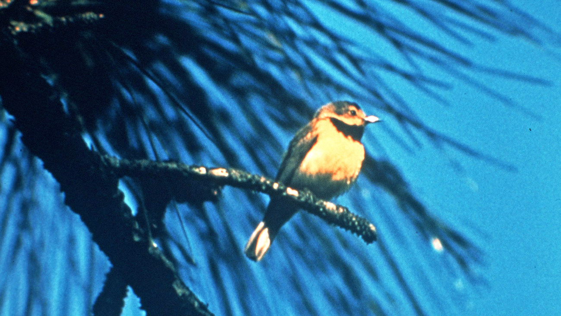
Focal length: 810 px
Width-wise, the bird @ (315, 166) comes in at 5 cm.
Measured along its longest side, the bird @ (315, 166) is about 12 cm.
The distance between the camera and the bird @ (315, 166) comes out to 54 cm.
